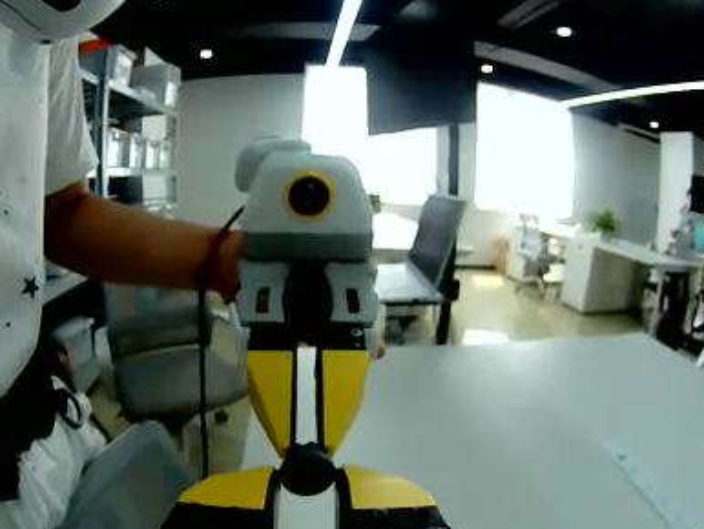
does pixel <227, 115> sit further than 8.5 m away from the lens
Answer: No
Please report the distance between the lens and pixel <600, 104>. Measure in m. Just the number.
Answer: 4.679
I need to know: is pixel <256, 263> nearer the camera than pixel <227, 159> is?
Answer: Yes
the depth at pixel <62, 394>, in m? Just the number.
Answer: 0.232
Which of these two is further from the camera: pixel <132, 263>, pixel <562, 343>?
Answer: pixel <562, 343>
Let me check the distance from pixel <256, 263> to pixel <600, 104>. Measure in m. Just the number.
Answer: 6.418
